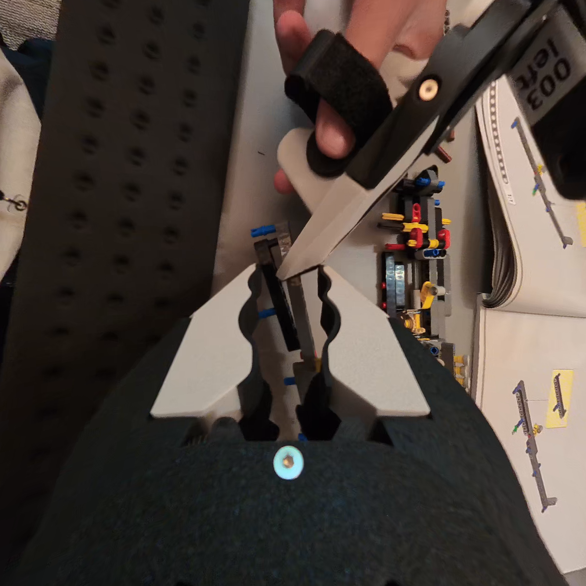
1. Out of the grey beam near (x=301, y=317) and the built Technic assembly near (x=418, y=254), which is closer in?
The grey beam.
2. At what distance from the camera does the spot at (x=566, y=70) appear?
10.6 cm.
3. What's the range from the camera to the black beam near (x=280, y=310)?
15.2 cm.
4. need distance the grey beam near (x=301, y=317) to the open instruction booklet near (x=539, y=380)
26.3 cm.
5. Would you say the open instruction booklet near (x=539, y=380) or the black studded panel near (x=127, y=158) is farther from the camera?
The open instruction booklet.
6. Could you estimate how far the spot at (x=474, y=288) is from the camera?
22.9 cm.
